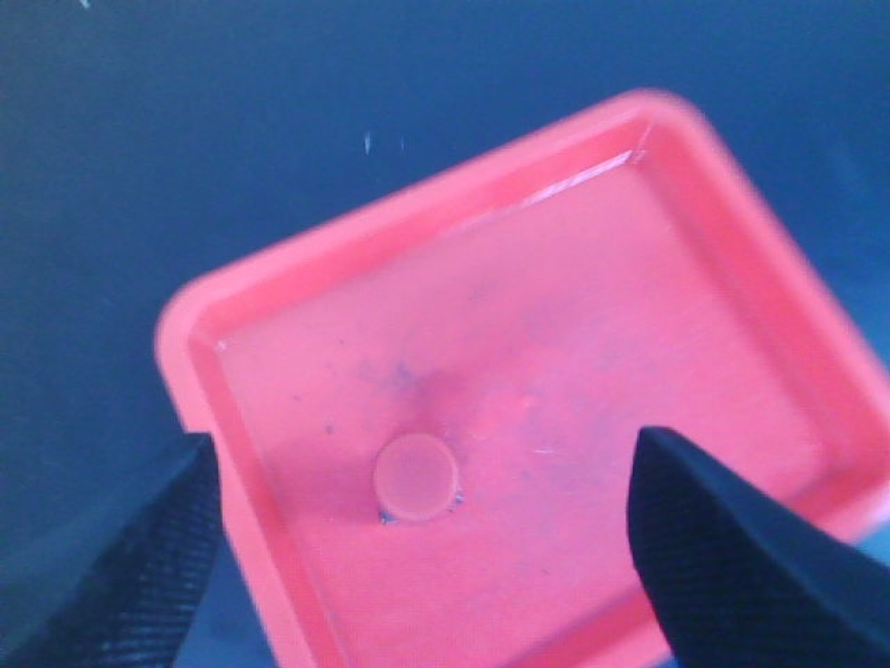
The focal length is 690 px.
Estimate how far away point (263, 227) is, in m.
0.42
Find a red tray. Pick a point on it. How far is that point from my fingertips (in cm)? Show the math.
Where the fingertips would meet: pixel (436, 477), depth ≈ 12.0 cm
Red tray: pixel (588, 284), depth ≈ 41.4 cm
Ahead = object depth − fingertip depth = 41.4 − 12.0 = 29.4 cm
Right of the fingertips ≈ 9.2 cm
Down from the fingertips ≈ -4.3 cm
Straight-line distance = √(ahead² + right² + down²) = √(29.4² + 9.2² + (-4.3)²) = 31.1 cm
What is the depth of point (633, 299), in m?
0.41
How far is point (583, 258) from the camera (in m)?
0.42
